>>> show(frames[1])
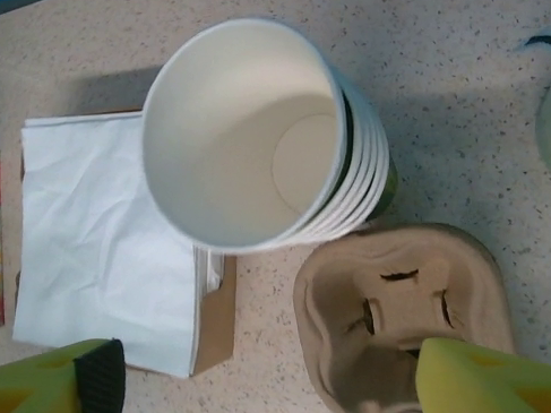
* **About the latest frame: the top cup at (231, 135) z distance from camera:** 225 mm
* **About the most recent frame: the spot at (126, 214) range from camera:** 355 mm
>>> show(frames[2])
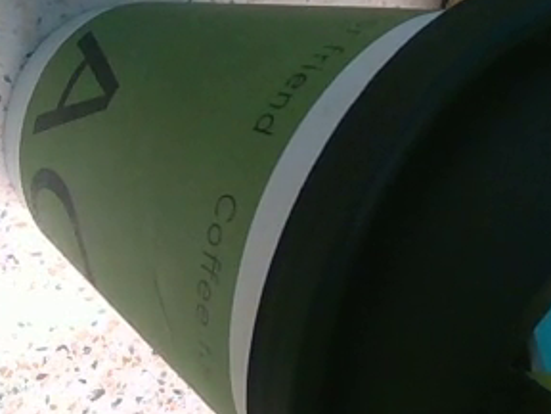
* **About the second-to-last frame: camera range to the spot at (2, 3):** 543 mm
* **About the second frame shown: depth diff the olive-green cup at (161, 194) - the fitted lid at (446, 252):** 25 mm
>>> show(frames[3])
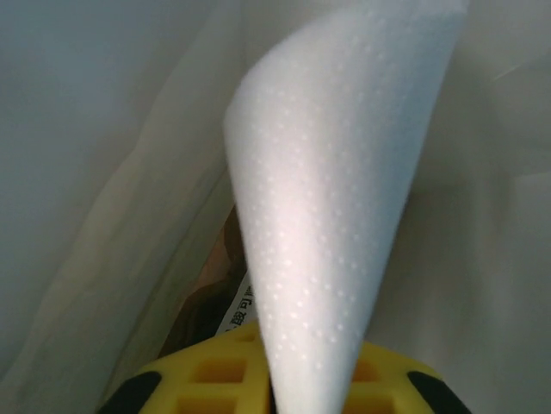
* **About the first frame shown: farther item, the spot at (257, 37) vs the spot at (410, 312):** The spot at (410, 312)
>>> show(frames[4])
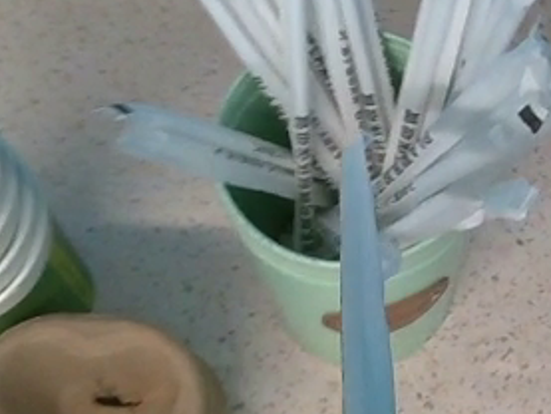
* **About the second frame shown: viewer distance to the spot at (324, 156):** 85 mm
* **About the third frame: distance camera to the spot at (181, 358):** 69 mm
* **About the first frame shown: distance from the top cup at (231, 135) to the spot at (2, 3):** 508 mm
